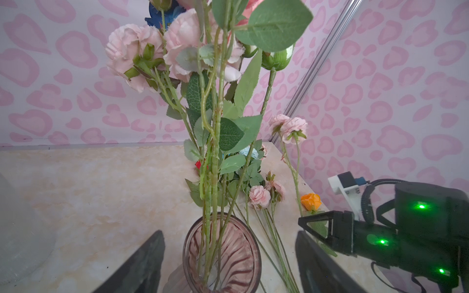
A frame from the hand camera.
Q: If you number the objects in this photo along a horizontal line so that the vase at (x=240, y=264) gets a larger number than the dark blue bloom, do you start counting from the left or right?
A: left
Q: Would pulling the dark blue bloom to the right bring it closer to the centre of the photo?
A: yes
